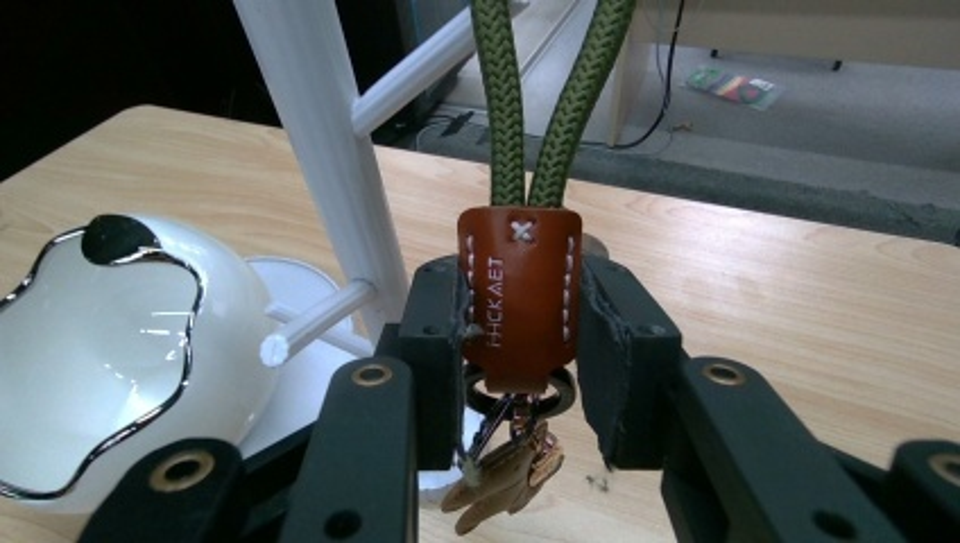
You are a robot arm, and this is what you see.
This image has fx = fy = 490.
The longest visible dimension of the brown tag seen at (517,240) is 1.3 inches.
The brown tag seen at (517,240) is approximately 0.8 inches in width.
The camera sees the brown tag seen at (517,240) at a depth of 3.4 inches.
